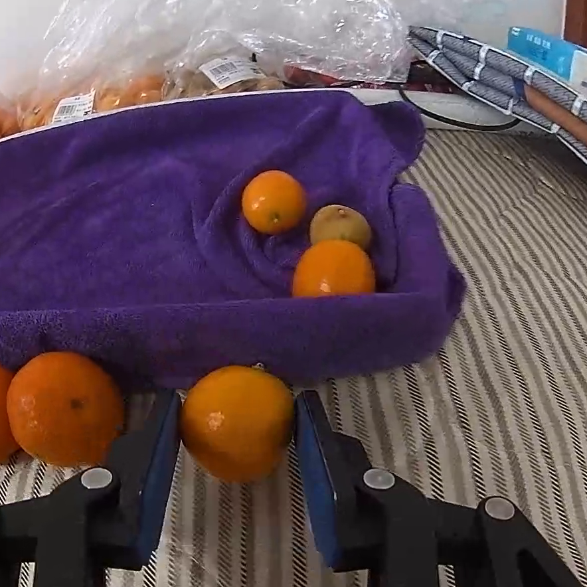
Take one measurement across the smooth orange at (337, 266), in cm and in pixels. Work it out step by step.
True size ≈ 2.8 cm
Opposite edges: (295, 269), (372, 265)
Apparent size = √((372 − 295)² + (269 − 265)²) = 77 px
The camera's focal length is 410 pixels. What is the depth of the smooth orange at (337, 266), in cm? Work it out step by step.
Depth = focal length × true size / apparent size = 410 × 2.8 / 77 = 14.9 cm
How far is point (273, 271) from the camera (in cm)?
17.9
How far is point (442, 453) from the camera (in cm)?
12.1
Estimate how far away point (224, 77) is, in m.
0.32
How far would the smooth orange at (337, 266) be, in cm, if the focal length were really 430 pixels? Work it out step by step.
Depth = focal length × true size / apparent size = 430 × 2.8 / 77 = 15.6 cm
